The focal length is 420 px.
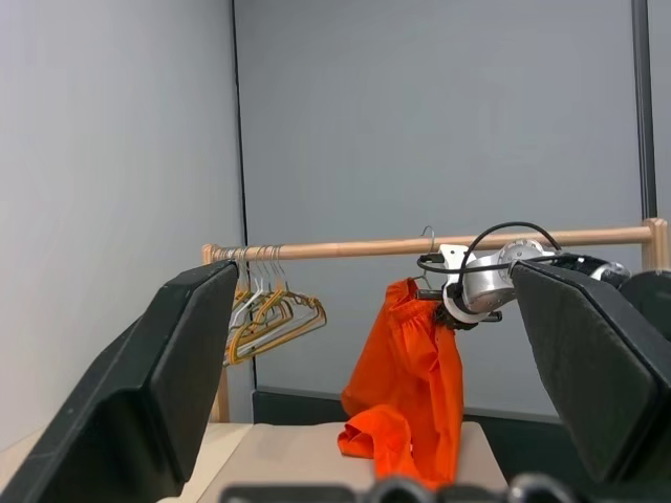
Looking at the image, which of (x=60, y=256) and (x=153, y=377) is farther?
(x=60, y=256)

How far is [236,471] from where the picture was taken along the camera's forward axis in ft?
1.926

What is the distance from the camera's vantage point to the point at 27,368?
71.9 cm

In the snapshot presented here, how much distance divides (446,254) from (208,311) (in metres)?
0.463

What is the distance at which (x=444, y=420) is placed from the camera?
1.757ft

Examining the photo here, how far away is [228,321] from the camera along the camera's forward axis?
100 millimetres

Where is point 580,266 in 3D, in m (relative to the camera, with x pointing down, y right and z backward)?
(0.010, 0.221, -0.373)

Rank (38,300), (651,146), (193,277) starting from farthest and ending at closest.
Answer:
(651,146)
(38,300)
(193,277)

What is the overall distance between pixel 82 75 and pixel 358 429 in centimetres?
88.5

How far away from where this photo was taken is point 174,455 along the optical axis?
0.070 metres

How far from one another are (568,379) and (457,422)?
19.96 inches

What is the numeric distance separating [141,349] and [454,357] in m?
0.551

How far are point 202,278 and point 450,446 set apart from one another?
0.526m

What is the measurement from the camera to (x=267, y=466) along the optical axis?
0.594m

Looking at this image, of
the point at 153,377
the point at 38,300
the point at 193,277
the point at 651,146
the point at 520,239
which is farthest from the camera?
the point at 651,146

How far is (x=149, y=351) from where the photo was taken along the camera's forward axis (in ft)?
0.217

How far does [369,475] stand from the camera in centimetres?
55.0

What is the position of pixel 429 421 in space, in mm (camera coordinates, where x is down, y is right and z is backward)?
(233, 130, -578)

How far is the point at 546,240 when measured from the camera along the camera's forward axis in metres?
0.549

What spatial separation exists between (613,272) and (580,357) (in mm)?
343

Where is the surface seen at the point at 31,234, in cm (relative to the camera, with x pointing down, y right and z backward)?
(-3.8, -54.6, -73.6)

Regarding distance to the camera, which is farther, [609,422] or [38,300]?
[38,300]

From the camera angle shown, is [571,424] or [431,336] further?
[431,336]
